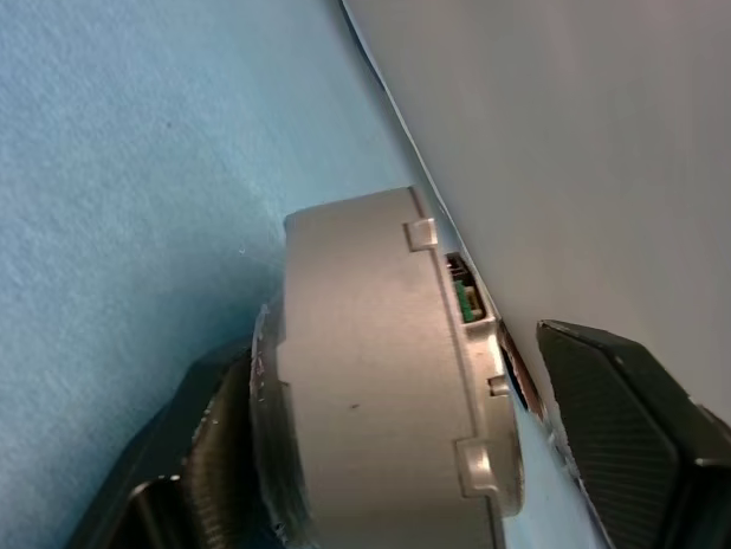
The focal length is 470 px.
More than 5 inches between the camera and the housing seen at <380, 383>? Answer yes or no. no
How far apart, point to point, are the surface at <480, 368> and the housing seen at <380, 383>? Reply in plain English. Around 0.8 inches, point to point.
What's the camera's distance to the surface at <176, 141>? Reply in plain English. It's 5.2 inches away.
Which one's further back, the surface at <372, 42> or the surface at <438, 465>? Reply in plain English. The surface at <372, 42> lies farther out.
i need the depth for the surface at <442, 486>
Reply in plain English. 2.8 inches or so.
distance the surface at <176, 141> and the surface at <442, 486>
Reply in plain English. roughly 4.5 inches
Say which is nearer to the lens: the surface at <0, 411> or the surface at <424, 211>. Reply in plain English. That's the surface at <0, 411>.
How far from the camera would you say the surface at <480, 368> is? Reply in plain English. Estimated at 3.2 inches.
